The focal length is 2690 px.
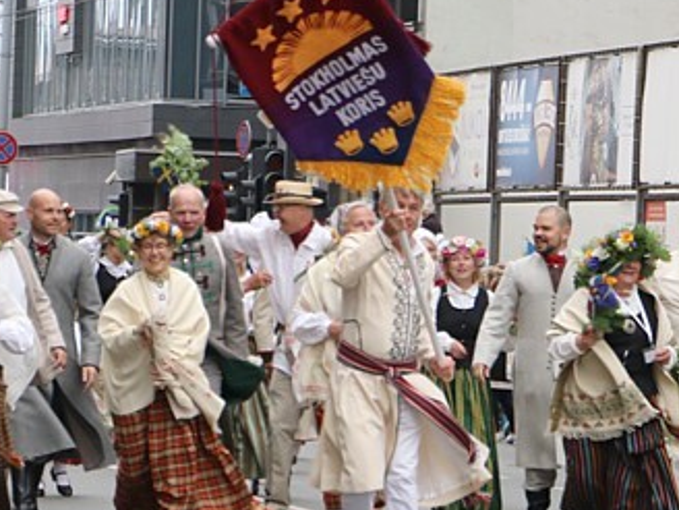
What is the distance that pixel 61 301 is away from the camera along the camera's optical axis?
1586cm

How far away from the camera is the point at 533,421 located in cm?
1585

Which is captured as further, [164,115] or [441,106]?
[164,115]

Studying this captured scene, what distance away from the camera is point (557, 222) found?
593 inches

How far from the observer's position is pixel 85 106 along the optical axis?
220ft

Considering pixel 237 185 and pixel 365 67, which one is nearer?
pixel 365 67

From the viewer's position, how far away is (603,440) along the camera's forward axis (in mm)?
13982

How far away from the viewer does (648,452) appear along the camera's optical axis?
13.9 m

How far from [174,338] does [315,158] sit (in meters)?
1.75

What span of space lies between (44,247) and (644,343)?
12.6ft

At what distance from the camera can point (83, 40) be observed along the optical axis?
67.7 meters

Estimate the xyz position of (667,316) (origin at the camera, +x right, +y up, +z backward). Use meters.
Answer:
(1.75, -0.33, -14.45)

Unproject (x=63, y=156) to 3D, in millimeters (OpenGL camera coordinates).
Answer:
(-7072, 2515, -68672)

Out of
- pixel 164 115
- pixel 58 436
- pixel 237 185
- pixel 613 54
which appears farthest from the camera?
pixel 164 115

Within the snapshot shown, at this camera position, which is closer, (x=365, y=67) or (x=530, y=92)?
(x=365, y=67)

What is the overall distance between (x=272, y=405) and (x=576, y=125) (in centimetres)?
1622

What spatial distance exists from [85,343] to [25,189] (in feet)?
189

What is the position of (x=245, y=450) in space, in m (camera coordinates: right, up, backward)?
(-0.58, -1.20, -16.53)

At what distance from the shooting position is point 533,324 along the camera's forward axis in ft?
51.5

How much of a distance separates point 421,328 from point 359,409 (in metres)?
0.49

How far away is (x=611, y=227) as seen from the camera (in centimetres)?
3055

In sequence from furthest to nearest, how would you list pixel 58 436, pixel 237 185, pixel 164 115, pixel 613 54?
pixel 164 115 → pixel 237 185 → pixel 613 54 → pixel 58 436

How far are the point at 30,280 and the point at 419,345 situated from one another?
3.29 metres
